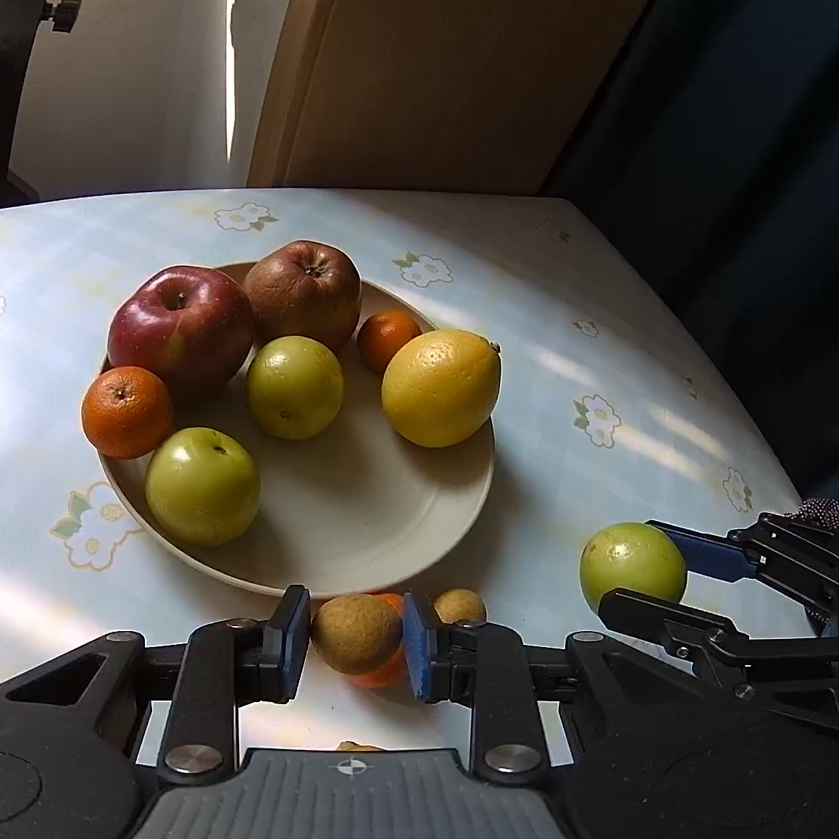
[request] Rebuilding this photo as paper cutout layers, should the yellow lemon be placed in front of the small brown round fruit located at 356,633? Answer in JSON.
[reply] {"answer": "no"}
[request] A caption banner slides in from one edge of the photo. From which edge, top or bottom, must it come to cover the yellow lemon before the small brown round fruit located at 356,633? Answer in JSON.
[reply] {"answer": "top"}
